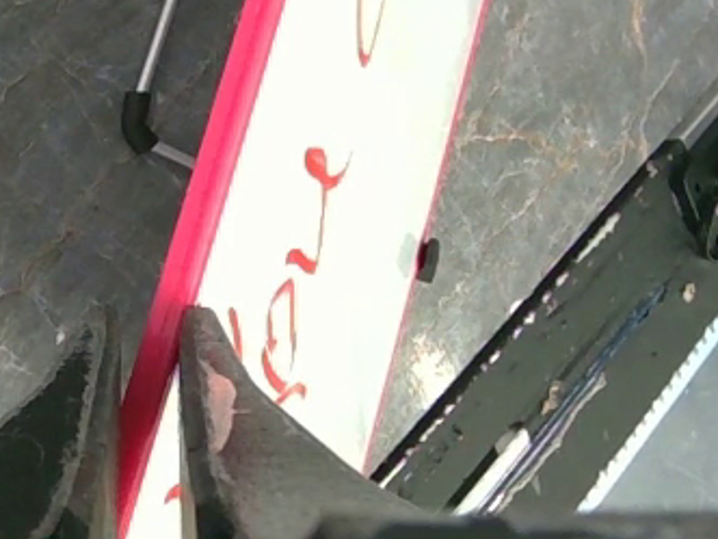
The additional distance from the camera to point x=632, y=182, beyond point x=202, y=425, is 506 millimetres.
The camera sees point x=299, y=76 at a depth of 178 millimetres.
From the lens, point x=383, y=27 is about 245 millimetres away.
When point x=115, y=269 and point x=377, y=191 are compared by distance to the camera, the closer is point x=377, y=191.
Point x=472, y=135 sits 504 millimetres from the camera.
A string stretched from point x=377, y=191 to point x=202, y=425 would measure 199 millimetres.
